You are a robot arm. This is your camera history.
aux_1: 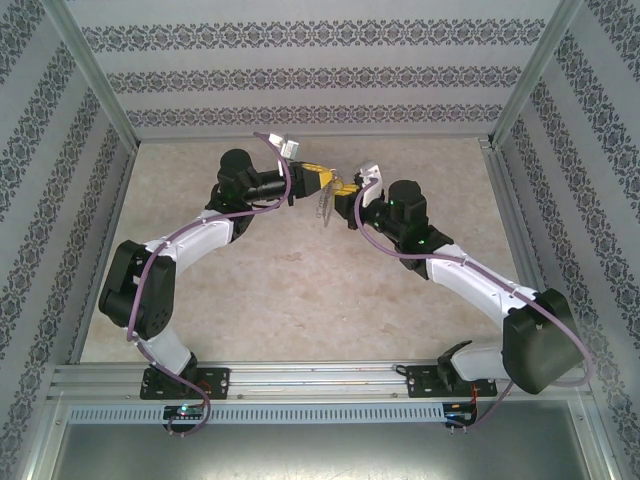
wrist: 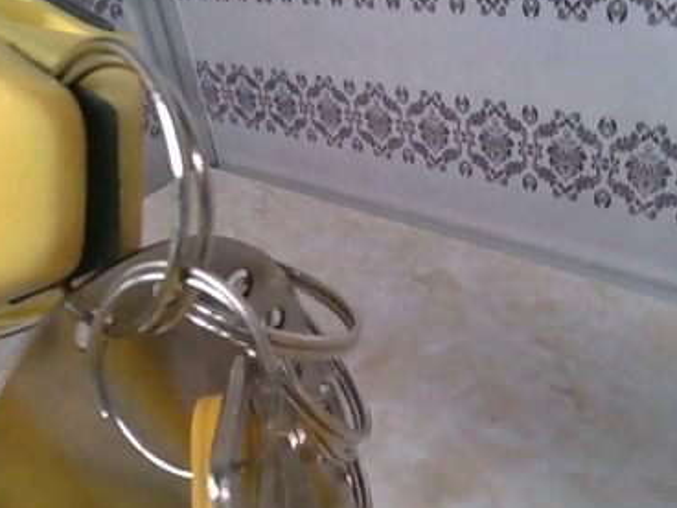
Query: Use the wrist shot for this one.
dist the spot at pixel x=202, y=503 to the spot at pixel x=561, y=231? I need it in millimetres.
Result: 553 millimeters
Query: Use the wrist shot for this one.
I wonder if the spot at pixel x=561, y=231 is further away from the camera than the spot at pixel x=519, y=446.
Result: Yes
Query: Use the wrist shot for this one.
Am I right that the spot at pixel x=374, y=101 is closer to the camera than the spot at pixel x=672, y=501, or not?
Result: No
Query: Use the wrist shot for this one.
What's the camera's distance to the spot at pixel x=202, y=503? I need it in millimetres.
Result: 68 millimeters
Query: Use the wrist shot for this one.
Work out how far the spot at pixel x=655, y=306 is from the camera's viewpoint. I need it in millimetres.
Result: 501 millimeters
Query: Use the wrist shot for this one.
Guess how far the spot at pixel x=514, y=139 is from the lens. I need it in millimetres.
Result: 578 millimeters
